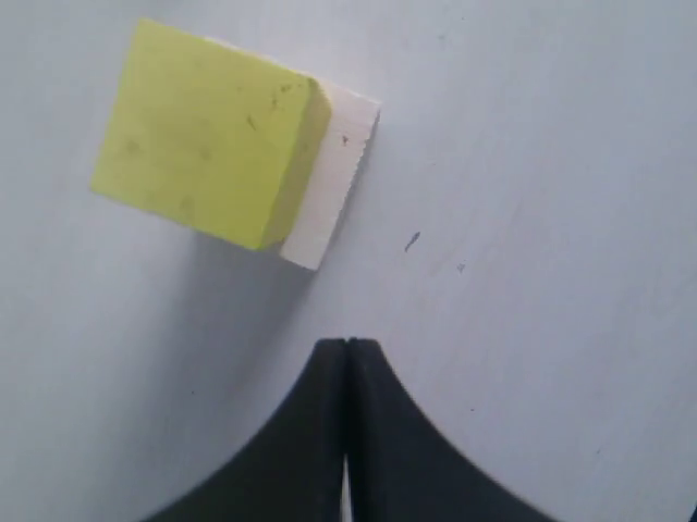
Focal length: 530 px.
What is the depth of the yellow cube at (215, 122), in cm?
16.8
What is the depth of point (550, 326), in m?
0.31
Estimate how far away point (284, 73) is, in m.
0.17
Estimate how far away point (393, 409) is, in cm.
8.6
